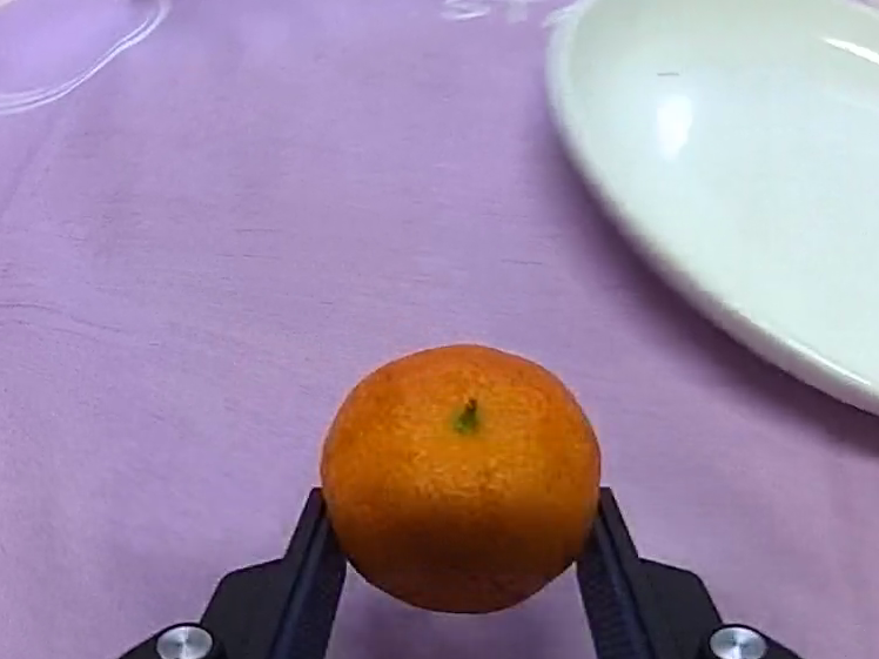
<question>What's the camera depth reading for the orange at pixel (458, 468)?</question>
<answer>approximately 10.0 cm</answer>
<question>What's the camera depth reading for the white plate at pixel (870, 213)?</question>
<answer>approximately 24.4 cm</answer>
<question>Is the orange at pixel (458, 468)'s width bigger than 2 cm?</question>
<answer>yes</answer>
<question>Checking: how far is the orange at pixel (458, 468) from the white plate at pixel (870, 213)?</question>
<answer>approximately 22.4 cm</answer>
